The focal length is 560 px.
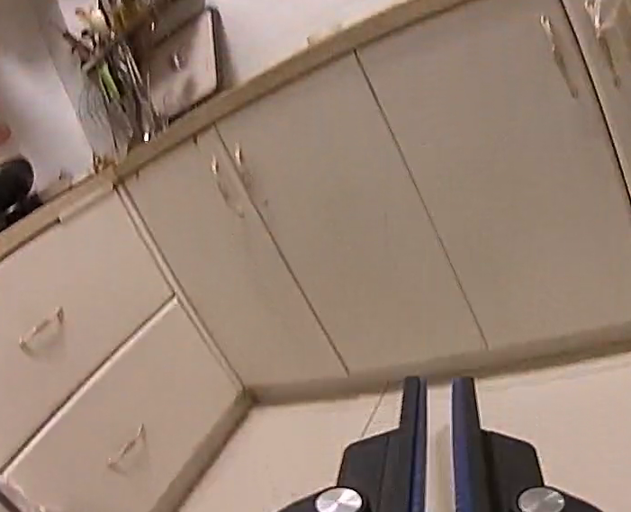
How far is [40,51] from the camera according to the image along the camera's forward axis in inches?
71.71

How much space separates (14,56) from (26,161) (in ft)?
2.10

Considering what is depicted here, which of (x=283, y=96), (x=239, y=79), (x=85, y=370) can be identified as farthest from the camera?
(x=239, y=79)

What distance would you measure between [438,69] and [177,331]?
94.9 cm

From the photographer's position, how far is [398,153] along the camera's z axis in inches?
39.93

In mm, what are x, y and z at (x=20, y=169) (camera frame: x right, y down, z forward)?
(-832, -231, 1369)

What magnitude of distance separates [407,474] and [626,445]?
906 millimetres

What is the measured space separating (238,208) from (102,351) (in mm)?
475

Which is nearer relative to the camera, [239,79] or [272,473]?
[272,473]

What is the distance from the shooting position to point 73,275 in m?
1.23

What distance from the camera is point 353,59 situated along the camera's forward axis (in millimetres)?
969

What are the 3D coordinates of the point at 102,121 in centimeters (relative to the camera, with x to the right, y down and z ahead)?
(-79.0, -47.5, 186.6)

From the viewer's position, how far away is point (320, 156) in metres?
1.09

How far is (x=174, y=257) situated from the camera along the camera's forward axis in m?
1.44

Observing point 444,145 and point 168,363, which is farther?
point 168,363

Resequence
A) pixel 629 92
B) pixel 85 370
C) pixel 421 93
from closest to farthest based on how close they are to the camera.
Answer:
pixel 629 92 < pixel 421 93 < pixel 85 370

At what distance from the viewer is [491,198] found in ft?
3.19

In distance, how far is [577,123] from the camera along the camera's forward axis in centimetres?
82.8

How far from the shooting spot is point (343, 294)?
124.1 cm

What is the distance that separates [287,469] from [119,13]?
58.30 inches

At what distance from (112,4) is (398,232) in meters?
1.31

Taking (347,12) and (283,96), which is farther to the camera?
(347,12)

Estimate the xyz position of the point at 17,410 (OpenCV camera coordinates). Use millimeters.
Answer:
(-654, 316, 1031)
